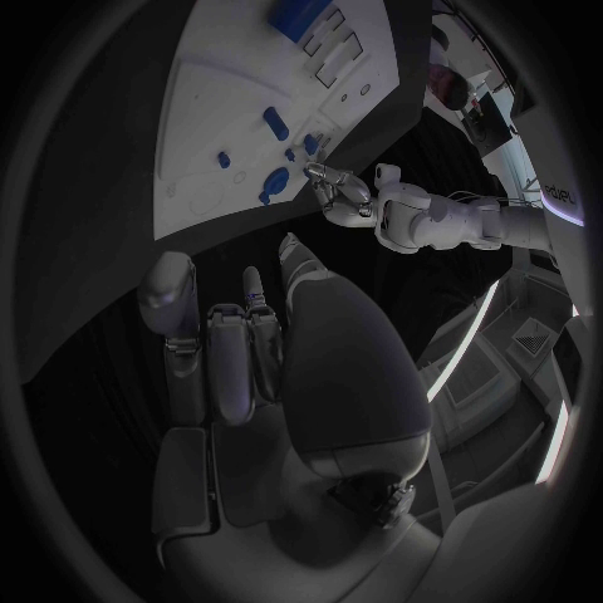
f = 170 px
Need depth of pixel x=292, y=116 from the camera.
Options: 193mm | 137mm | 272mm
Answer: 193mm
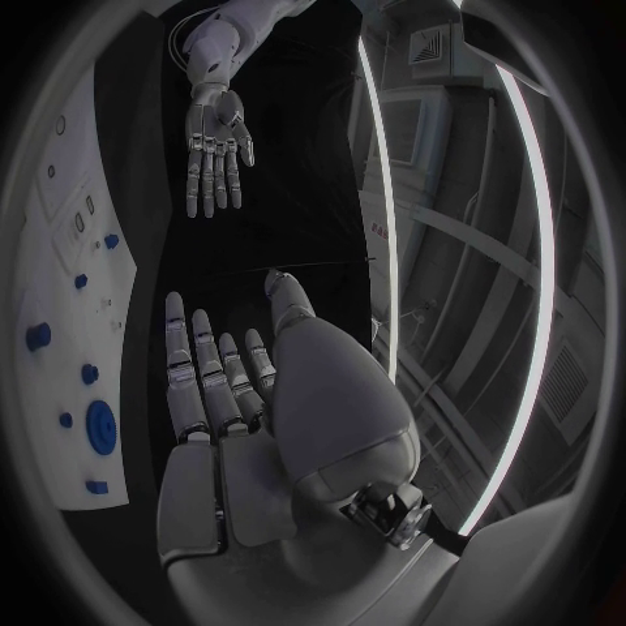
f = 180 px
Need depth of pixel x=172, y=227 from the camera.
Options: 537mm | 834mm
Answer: 537mm
